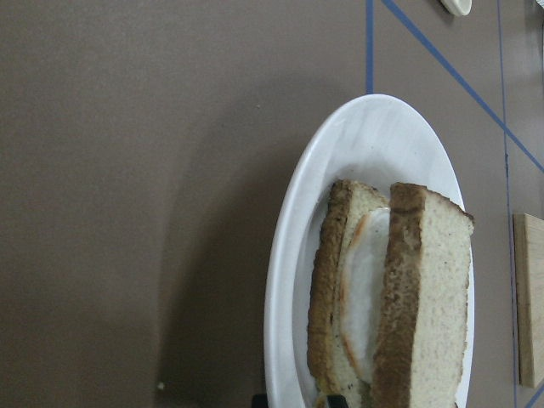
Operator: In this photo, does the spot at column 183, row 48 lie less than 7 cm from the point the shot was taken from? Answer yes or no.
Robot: no
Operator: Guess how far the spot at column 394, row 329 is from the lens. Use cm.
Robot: Depth: 16.4 cm.
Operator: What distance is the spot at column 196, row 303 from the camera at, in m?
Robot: The depth is 0.152 m.
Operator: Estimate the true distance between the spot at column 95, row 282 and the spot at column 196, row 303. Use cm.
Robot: About 4.1 cm.
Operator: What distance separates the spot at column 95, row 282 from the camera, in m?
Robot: Depth: 0.124 m.
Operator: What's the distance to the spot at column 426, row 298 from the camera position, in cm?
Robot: The depth is 17.4 cm.
